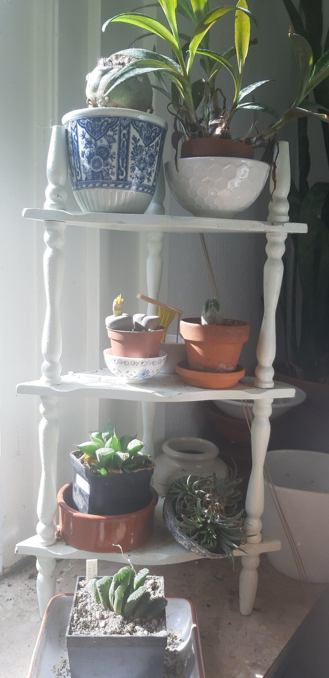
How wide must the gripper open to fit around the blue and white ceramic pot seen at (114, 158)?
~12.5cm

What's the actual width across the three-tiered plant stand seen at (162, 383)?
~32.5cm

What distance is the white ceramic jar seen at (186, 461) from the camera at?
~102.6cm

From the image, estimate how long the terracotta pot seen at (104, 526) really is.
~11.9cm

